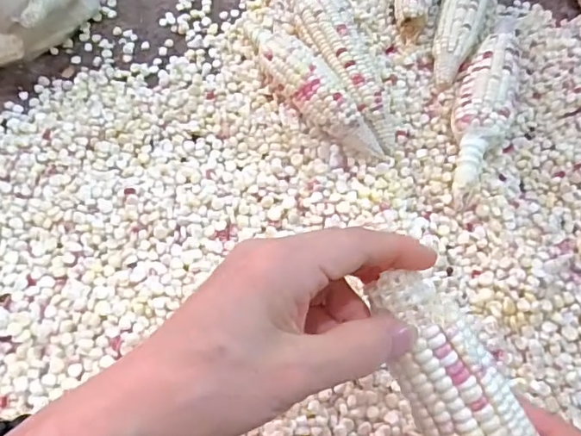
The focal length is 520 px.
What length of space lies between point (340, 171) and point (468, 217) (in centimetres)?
11.5

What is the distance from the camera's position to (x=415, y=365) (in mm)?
211

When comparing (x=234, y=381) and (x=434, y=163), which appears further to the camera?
(x=434, y=163)

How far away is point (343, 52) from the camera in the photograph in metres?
0.469

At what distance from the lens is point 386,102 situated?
0.486m

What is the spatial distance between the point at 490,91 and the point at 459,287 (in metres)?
0.175

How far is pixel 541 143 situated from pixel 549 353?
20.0 centimetres

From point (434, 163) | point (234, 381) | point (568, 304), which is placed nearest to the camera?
point (234, 381)

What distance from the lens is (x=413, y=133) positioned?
1.554 feet

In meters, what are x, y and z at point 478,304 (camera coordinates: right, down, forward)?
(0.144, 0.066, 0.398)

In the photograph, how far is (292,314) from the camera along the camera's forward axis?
0.610 ft

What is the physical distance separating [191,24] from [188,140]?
0.509 ft

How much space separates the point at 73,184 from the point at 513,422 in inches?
15.44

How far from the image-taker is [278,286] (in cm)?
18.2

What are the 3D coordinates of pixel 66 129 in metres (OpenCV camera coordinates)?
(-0.208, -0.082, 0.484)

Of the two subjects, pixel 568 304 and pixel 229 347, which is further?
pixel 568 304

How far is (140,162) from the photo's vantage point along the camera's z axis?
18.90 inches

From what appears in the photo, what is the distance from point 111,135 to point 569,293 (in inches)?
16.30

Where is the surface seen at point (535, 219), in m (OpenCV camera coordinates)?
(0.212, 0.001, 0.450)

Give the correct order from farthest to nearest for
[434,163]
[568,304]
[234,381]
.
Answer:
1. [434,163]
2. [568,304]
3. [234,381]

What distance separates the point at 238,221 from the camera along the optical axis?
438 mm

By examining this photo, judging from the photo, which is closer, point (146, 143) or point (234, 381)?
point (234, 381)

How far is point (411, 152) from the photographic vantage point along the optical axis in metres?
0.470
